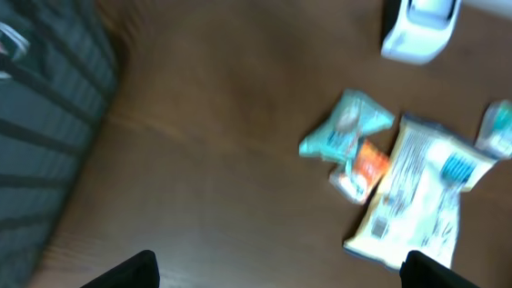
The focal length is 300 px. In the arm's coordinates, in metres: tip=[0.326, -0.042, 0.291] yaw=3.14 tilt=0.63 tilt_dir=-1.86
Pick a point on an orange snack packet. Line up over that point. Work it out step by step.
Orange snack packet: pixel (355, 177)
Going straight down, the gripper lands at: (229, 220)
Error right in the picture ≈ 0.163 m
Error up in the picture ≈ 0.058 m
Picture right, in the arm's axes = (cos(yaw), sin(yaw)) = (cos(3.14), sin(3.14)) = (-1.000, 0.002)
Picture up, in the arm's axes = (-sin(yaw), cos(yaw)) = (-0.002, -1.000)
Move = error right × picture right + error up × picture up = 0.163 × (-1.000, 0.002) + 0.058 × (-0.002, -1.000) = (-0.163, -0.058) m
Target = tip + move = (0.326, -0.042) + (-0.163, -0.058) = (0.163, -0.100) m
Distance to move = √((-0.163)² + (-0.058)²) = 0.173 m
Lined up already (within 0.02 m)? 0.173 ≥ 0.02, so no
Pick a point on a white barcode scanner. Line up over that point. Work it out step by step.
White barcode scanner: pixel (419, 19)
Going straight down, the gripper lands at: (229, 220)
Error right in the picture ≈ 0.249 m
Error up in the picture ≈ 0.278 m
Picture right, in the arm's axes = (cos(yaw), sin(yaw)) = (cos(3.14), sin(3.14)) = (-1.000, 0.002)
Picture up, in the arm's axes = (-sin(yaw), cos(yaw)) = (-0.002, -1.000)
Move = error right × picture right + error up × picture up = 0.249 × (-1.000, 0.002) + 0.278 × (-0.002, -1.000) = (-0.250, -0.278) m
Target = tip + move = (0.326, -0.042) + (-0.250, -0.278) = (0.076, -0.320) m
Distance to move = √((-0.250)² + (-0.278)²) = 0.374 m
Lined up already (within 0.02 m)? 0.374 ≥ 0.02, so no
